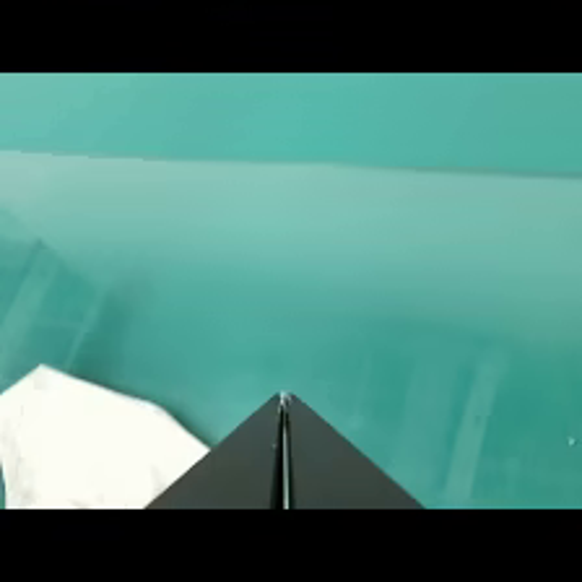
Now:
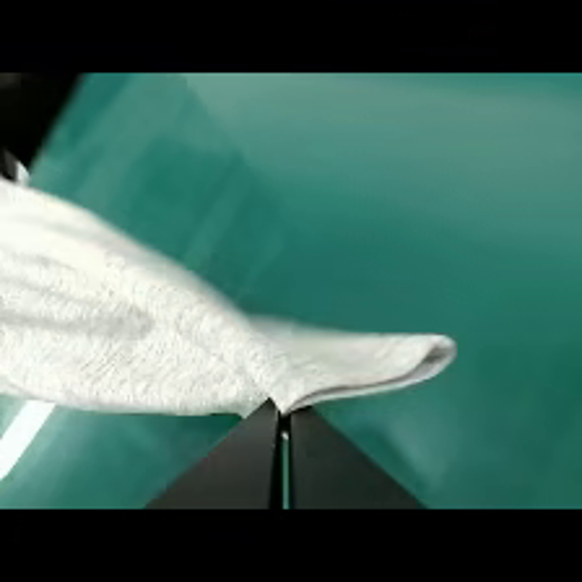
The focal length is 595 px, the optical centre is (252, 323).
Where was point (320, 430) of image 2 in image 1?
on the gripper
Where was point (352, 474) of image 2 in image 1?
on the gripper
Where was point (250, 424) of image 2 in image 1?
on the gripper
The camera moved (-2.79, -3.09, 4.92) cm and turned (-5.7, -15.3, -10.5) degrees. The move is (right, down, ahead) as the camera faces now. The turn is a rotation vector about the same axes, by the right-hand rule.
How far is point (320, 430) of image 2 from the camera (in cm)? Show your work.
In image 1: it moves with the camera, so can't triangulate
Estimated depth ~ 13.9 cm
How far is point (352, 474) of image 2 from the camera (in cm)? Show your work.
In image 1: it moves with the camera, so can't triangulate
Estimated depth ~ 11.5 cm
